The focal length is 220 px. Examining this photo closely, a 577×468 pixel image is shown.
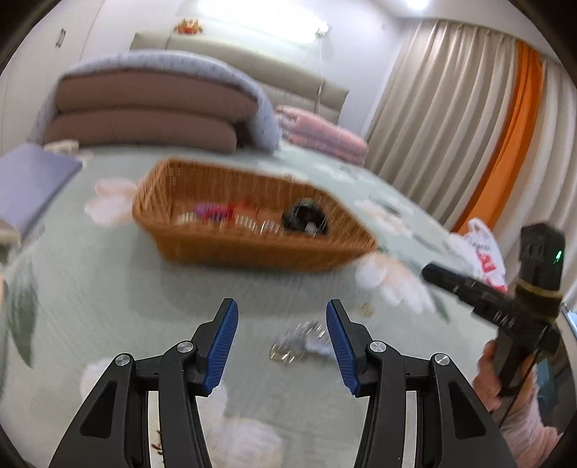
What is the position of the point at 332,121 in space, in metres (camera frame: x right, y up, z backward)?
(0.442, 1.160, -1.794)

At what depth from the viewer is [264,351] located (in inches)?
6.82

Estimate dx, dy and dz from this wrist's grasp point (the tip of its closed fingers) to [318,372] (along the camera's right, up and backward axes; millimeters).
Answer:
(30, -75, -41)

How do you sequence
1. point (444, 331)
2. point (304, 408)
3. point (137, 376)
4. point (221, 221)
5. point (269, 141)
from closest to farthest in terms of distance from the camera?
point (137, 376) → point (304, 408) → point (221, 221) → point (444, 331) → point (269, 141)

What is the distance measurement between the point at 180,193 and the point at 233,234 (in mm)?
176

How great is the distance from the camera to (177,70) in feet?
1.328

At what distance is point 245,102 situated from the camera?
55.9 centimetres

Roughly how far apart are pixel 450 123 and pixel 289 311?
1999mm

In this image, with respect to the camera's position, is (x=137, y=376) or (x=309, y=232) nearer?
(x=137, y=376)

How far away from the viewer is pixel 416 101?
1431 millimetres

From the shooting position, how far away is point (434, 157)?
4.683ft

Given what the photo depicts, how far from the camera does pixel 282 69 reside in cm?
134.1

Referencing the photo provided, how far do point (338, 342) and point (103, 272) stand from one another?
21.7 cm

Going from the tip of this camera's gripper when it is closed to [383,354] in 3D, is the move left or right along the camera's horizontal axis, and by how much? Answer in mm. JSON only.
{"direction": "right", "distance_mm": 38}

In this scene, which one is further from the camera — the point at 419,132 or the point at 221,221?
the point at 419,132

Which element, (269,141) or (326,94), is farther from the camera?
(326,94)

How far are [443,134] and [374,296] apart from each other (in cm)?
185.2

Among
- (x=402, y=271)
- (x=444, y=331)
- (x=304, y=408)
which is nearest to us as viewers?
(x=304, y=408)

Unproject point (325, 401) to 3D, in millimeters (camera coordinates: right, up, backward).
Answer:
(34, -127, -148)

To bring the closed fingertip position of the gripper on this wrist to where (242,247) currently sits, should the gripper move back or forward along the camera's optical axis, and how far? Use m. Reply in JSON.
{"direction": "forward", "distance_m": 0.075}

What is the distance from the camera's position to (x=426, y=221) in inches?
35.66

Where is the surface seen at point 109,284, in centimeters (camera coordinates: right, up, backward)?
(-16.5, -3.5, -16.0)

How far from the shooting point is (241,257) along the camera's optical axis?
223 mm

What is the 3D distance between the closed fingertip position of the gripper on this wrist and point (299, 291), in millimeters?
121

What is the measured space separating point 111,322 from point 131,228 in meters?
0.135

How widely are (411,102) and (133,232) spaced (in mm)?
2314

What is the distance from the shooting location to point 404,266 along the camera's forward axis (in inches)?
15.78
